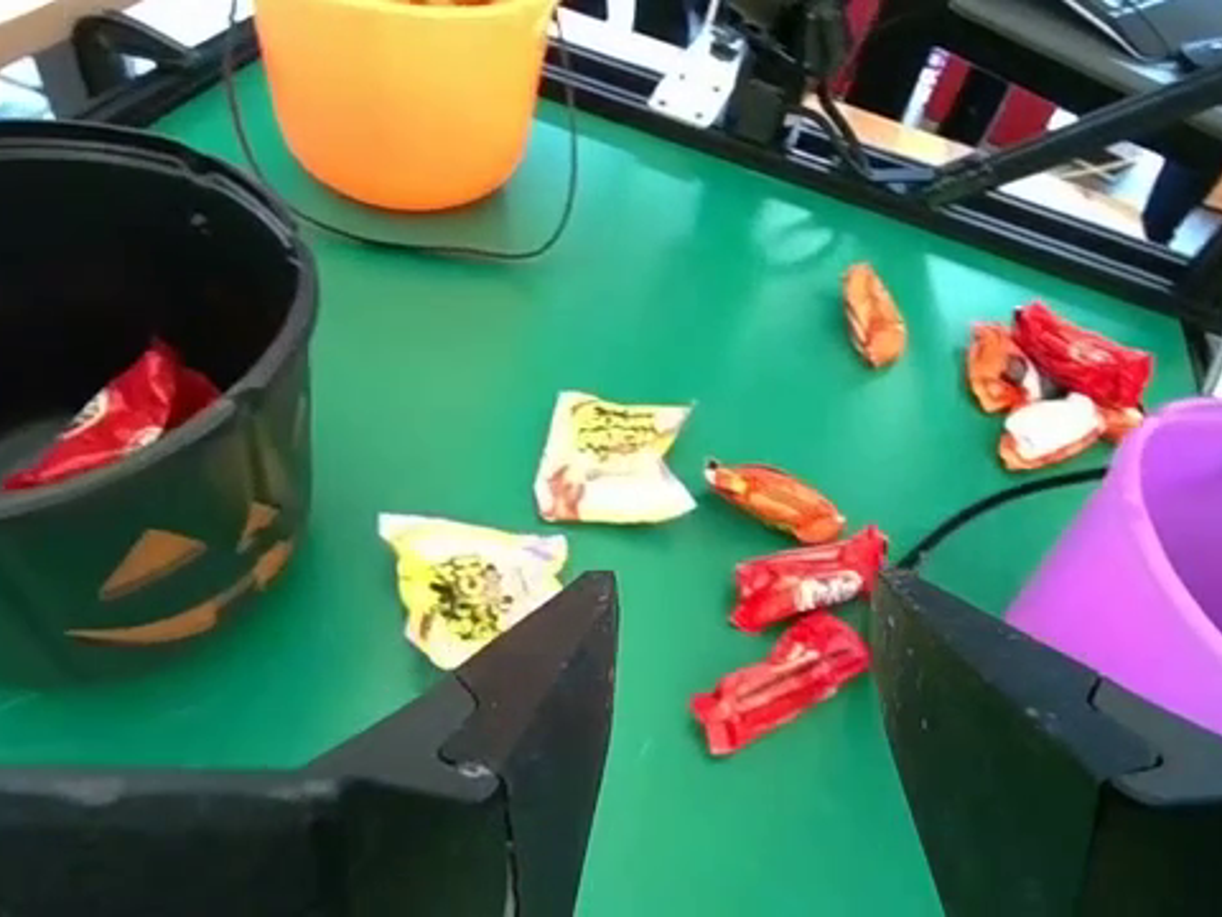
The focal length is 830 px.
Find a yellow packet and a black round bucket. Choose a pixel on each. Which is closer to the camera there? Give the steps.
Yellow packet: pixel (609, 482), depth ~ 38.6 cm
Black round bucket: pixel (36, 245), depth ~ 30.6 cm
Comparison: 30.6 < 38.6
Answer: black round bucket
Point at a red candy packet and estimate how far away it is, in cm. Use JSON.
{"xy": [156, 393], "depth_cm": 32.1}
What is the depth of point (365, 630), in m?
0.331
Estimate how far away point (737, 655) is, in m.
0.359
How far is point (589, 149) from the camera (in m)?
0.601
